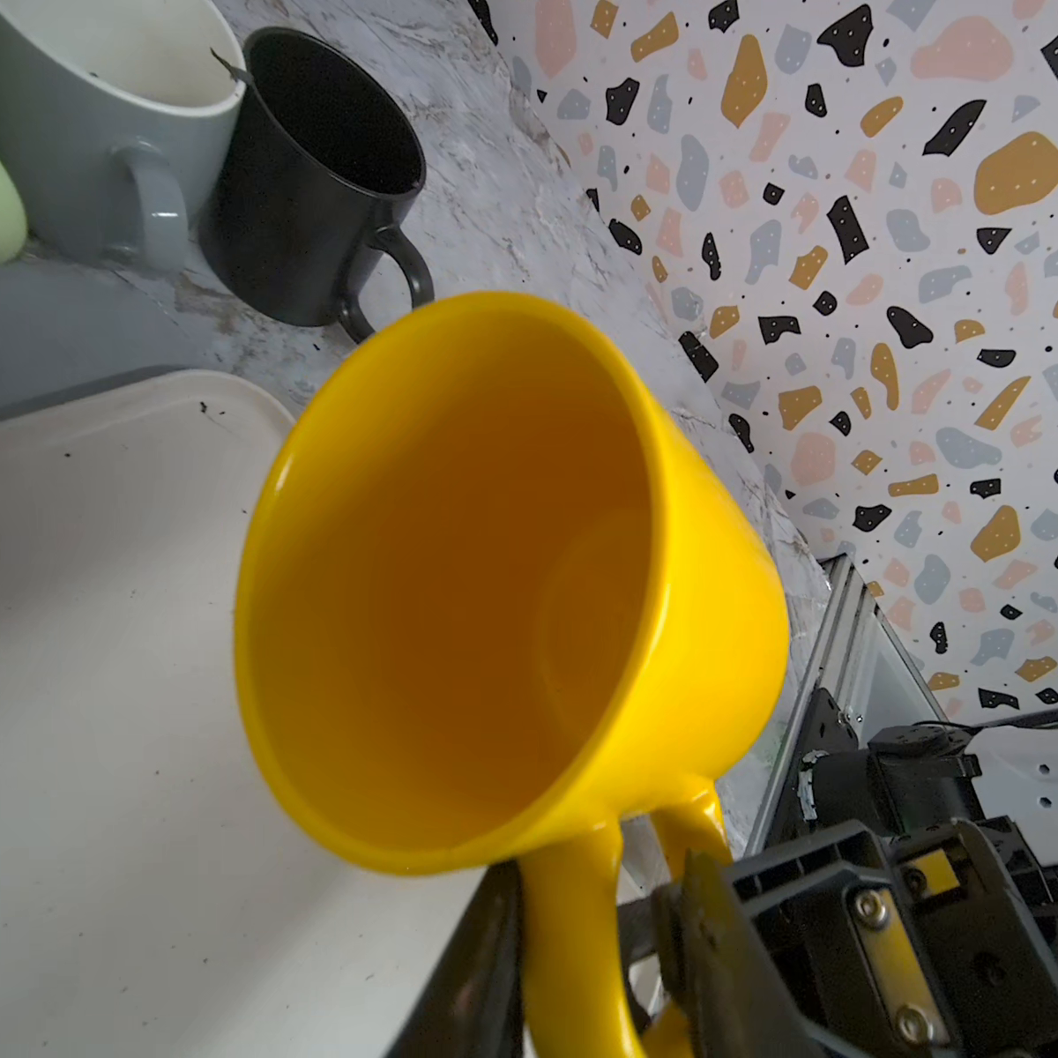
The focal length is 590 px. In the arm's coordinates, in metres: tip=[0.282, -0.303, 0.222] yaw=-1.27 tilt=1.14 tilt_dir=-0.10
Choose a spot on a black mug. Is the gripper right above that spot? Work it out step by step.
Black mug: at (324, 170)
Where the gripper would land: (258, 918)
Error right in the picture ≈ -0.067 m (measured parallel to the ground, though from here the point appears right of the landing spot)
Error up in the picture ≈ 0.261 m
Picture right, in the arm's axes = (cos(yaw), sin(yaw)) = (cos(-1.27), sin(-1.27)) = (0.296, -0.955)
Picture up, in the arm's axes = (-sin(yaw), cos(yaw)) = (0.955, 0.296)
Move = error right × picture right + error up × picture up = -0.067 × (0.296, -0.955) + 0.261 × (0.955, 0.296) = (0.229, 0.141) m
Goal = tip + move = (0.282, -0.303) + (0.229, 0.141) = (0.511, -0.162) m
Length of the move = √(0.229² + 0.141²) = 0.269 m
Lined up (within 0.02 m)? 0.269 ≥ 0.02, so no
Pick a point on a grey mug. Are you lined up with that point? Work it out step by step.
Grey mug: at (107, 97)
Where the gripper would land: (258, 918)
Error right in the picture ≈ -0.129 m
Error up in the picture ≈ 0.222 m
Picture right, in the arm's axes = (cos(yaw), sin(yaw)) = (cos(-1.27), sin(-1.27)) = (0.296, -0.955)
Picture up, in the arm's axes = (-sin(yaw), cos(yaw)) = (0.955, 0.296)
Move = error right × picture right + error up × picture up = -0.129 × (0.296, -0.955) + 0.222 × (0.955, 0.296) = (0.174, 0.189) m
Goal = tip + move = (0.282, -0.303) + (0.174, 0.189) = (0.456, -0.114) m
Length of the move = √(0.174² + 0.189²) = 0.257 m
Lined up (within 0.02 m)? 0.257 ≥ 0.02, so no
